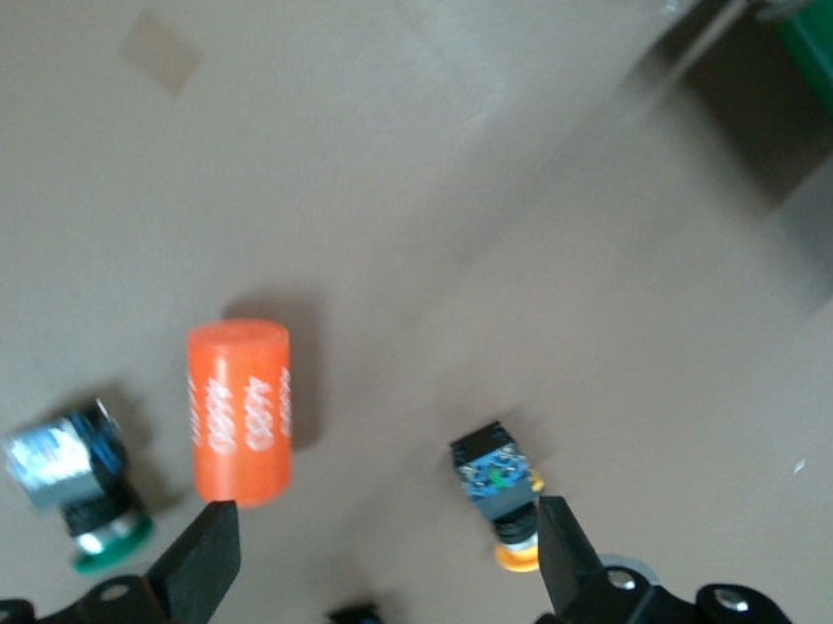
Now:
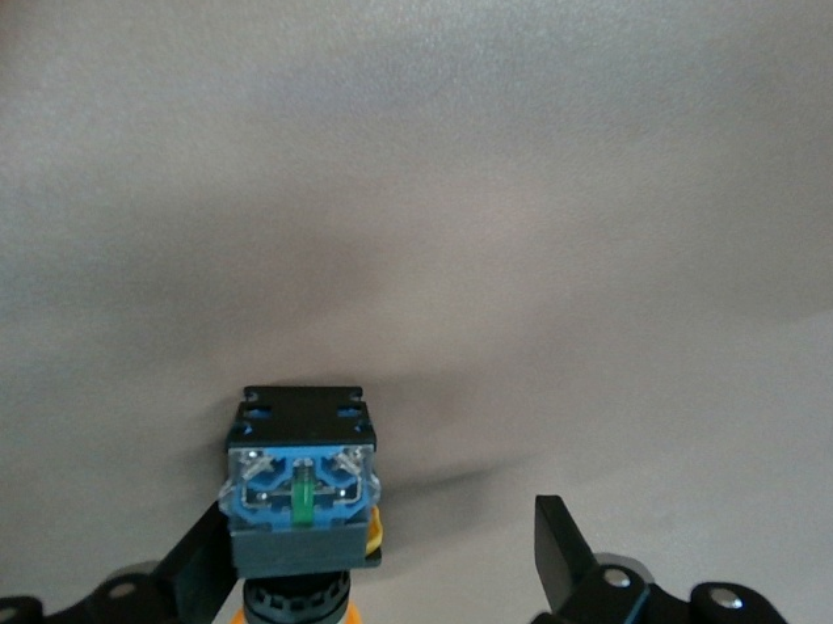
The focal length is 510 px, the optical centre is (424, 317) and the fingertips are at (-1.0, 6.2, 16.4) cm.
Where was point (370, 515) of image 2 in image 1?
[528, 472]
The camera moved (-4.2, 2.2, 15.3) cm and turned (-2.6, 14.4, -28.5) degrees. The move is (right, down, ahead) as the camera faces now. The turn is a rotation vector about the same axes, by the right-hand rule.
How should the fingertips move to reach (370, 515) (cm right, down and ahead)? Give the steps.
In image 1: (528, 472)
Lens distortion: small
With the camera's turn undone = (528, 472) rotated by (2.6, -14.4, 28.5) degrees = (324, 447)
Parallax in y = 447 - 515 = -68 px
Pixels from centre = 447 - 317 = 130 px
Depth = (focal length * move down - pixels from centre * move ahead) / parallax = (510 * 2.2 - 130 * 15.3) / (-68) = (1122 - 1989) / (-68) = -867 / (-68) = 12.8 cm
Right of the camera = (x - centre x) * depth / focal length = (370 - 424) * 12.8 / 510 = -1.4 cm
Down from the camera = (y - centre y) * depth / focal length = (515 - 317) * 12.8 / 510 = 5.0 cm
From the fingertips = (right, down, depth) - fingertips = (-1.4, 5.0, 12.8) - (-1.0, 6.2, 16.4) = (-0.4, -1.2, -3.6) cm
Is that point where the fingertips would close? maybe
